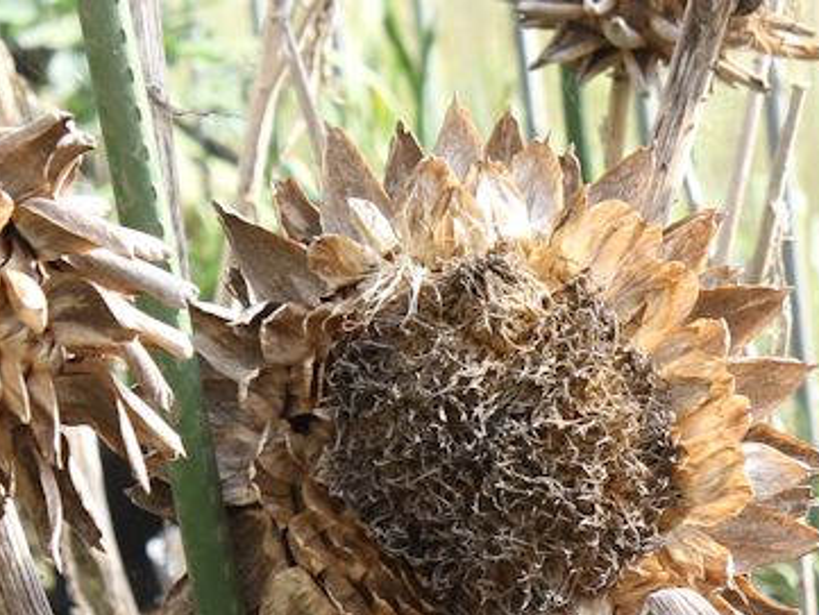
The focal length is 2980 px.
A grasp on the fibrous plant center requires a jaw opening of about 0.075 meters.
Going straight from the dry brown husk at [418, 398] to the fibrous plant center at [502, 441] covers 0.023 meters.
